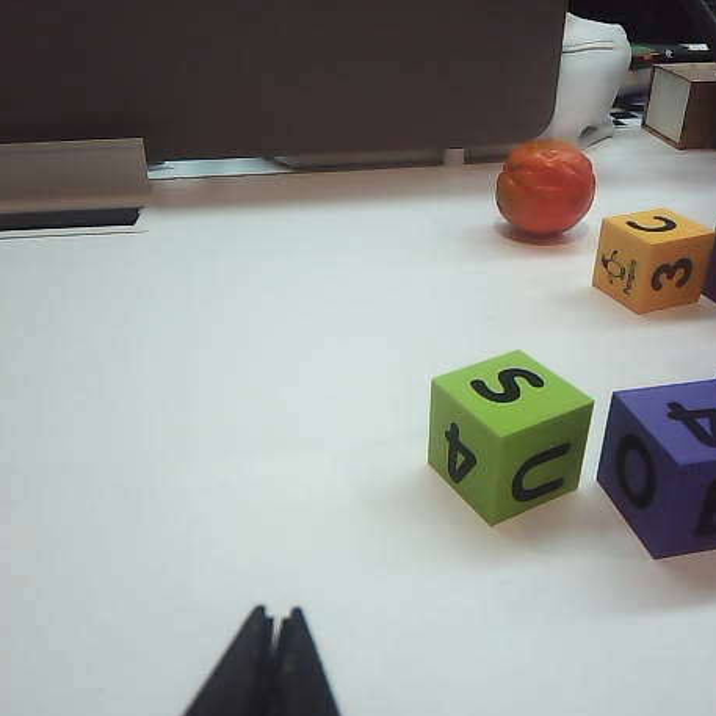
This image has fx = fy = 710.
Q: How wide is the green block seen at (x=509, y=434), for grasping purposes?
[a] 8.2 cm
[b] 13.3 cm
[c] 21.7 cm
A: a
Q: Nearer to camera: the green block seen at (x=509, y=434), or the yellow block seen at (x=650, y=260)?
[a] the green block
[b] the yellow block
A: a
